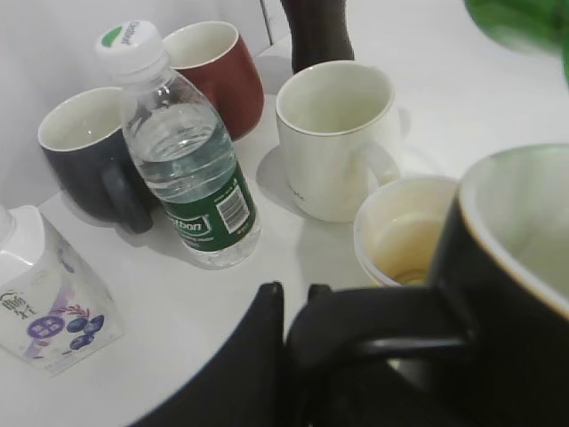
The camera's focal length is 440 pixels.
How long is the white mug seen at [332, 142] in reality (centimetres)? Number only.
11.7
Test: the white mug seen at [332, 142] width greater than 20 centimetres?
No.
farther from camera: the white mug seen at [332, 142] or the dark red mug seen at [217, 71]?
dark red mug
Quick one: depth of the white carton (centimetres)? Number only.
24.5
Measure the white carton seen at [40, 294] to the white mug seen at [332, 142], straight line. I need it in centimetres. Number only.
18.9
